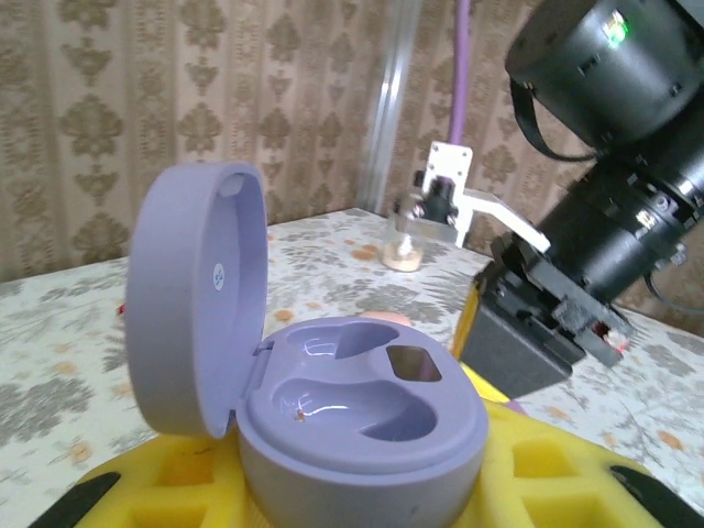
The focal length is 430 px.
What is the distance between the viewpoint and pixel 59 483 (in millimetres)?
263

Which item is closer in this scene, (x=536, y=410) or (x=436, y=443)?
(x=436, y=443)

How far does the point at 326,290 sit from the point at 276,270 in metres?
0.081

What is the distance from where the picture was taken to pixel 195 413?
0.176ft

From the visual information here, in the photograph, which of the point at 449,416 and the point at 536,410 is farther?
the point at 536,410

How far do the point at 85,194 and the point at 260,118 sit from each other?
27.9 centimetres

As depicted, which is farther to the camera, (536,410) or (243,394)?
(536,410)

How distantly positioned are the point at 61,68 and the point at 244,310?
0.495 m

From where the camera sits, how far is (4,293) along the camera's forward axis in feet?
1.424

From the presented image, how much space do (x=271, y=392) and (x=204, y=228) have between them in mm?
30

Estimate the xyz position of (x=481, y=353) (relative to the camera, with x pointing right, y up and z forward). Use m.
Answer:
(0.068, -0.048, 0.230)

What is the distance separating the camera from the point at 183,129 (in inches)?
22.47

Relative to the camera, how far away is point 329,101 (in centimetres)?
77.9

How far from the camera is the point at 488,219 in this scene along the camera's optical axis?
832mm

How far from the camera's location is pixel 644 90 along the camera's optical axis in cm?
17.0

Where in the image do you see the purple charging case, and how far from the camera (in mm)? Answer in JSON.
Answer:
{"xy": [363, 440], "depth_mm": 55}

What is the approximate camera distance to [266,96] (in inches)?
26.11

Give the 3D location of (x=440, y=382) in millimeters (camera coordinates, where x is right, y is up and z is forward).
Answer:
(14, -20, 72)
